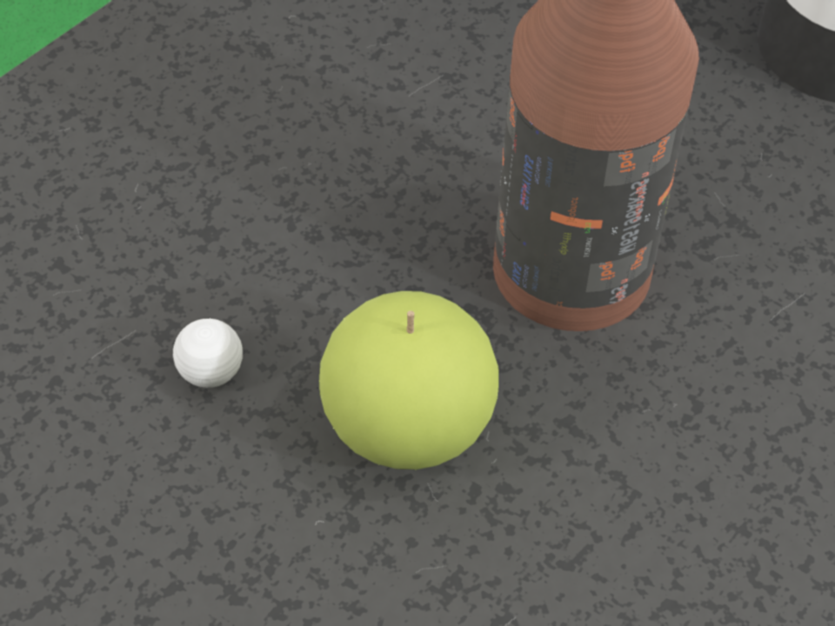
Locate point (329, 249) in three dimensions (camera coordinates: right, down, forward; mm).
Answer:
(-36, -26, 656)

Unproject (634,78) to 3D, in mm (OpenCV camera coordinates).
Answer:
(73, -78, 532)

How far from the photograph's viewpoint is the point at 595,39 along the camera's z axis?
20.76 inches

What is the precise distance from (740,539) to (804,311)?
4.39 inches

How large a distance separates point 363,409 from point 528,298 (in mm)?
104

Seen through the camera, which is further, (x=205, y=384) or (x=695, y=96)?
(x=695, y=96)

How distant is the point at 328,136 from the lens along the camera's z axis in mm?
695

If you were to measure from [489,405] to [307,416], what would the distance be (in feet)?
0.26

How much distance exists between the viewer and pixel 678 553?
0.57 metres

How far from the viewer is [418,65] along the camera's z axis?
723 mm

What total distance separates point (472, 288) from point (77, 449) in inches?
6.66

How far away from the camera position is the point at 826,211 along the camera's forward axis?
2.213 feet

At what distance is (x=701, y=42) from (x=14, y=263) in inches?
12.81

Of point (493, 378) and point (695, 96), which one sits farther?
point (695, 96)

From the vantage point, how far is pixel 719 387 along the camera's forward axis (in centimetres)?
61.8

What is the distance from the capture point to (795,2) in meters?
0.69

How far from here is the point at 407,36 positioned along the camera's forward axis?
735 millimetres

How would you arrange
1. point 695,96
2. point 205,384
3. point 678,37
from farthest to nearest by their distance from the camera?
point 695,96
point 205,384
point 678,37

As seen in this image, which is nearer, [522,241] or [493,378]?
[493,378]

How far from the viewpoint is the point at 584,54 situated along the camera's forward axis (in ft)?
1.74

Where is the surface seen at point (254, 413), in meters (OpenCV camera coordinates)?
(-0.062, 0.038, 0.607)

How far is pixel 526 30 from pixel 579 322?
131 mm

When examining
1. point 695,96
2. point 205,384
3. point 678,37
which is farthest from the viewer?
point 695,96
